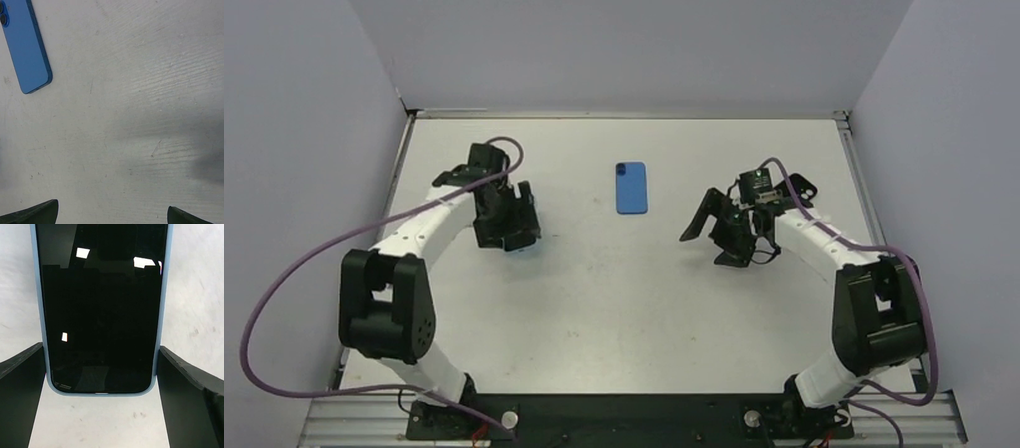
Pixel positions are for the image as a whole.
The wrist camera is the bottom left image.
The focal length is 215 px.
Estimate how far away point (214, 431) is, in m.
0.065
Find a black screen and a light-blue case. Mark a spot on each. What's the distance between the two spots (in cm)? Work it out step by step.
Black screen: pixel (101, 289), depth ~ 11.6 cm
Light-blue case: pixel (36, 273), depth ~ 11.3 cm
Difference across the image ~ 3.5 cm
Depth difference = 11.6 - 11.3 = 0.3 cm
Distance = sqrt(difference across the image**2 + depth difference**2) = sqrt(3.5**2 + 0.3**2) = 3.5 cm
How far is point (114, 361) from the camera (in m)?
0.129
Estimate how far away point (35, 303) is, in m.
0.195
